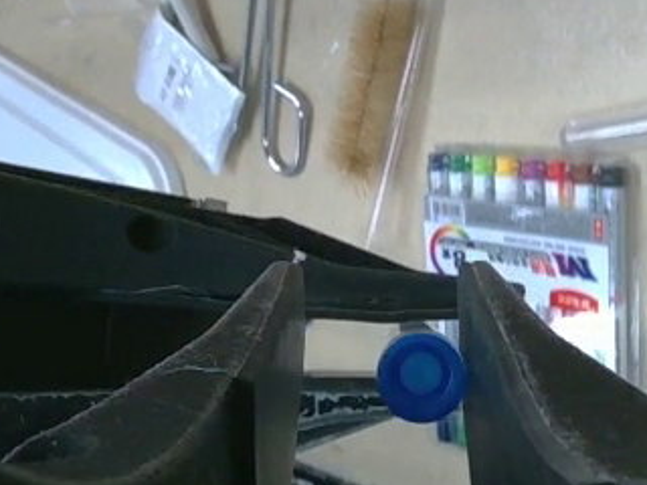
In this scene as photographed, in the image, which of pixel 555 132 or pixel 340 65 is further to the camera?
pixel 340 65

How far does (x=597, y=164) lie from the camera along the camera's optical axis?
335 mm

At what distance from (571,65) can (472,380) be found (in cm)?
25.3

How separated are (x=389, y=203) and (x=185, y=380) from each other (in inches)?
13.27

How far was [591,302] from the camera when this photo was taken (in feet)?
1.121

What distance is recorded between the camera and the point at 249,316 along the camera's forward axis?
0.377ft

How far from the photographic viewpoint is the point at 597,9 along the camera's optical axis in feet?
1.059

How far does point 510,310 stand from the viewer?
0.378ft

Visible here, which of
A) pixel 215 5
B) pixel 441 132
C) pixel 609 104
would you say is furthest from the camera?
pixel 215 5

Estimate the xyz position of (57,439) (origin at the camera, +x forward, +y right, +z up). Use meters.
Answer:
(0.079, -0.023, -0.017)

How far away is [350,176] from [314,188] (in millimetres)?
33

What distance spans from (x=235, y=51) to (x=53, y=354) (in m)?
0.329

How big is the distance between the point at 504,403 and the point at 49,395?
0.354ft

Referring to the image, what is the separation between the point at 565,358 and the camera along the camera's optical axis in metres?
0.098

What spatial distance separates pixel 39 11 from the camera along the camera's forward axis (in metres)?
0.637

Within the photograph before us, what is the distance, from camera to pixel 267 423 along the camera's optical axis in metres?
0.100

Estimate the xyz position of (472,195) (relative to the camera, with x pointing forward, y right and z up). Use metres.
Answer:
(0.378, 0.065, 0.021)

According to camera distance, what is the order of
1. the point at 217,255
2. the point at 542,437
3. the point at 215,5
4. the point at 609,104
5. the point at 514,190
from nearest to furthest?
the point at 542,437 → the point at 217,255 → the point at 609,104 → the point at 514,190 → the point at 215,5

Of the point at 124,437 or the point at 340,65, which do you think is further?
the point at 340,65

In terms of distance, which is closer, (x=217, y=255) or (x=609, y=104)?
(x=217, y=255)

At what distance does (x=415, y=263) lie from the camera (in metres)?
0.423

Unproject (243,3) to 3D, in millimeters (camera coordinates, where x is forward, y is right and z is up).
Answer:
(471, -42, 129)

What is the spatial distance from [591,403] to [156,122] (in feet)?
1.635
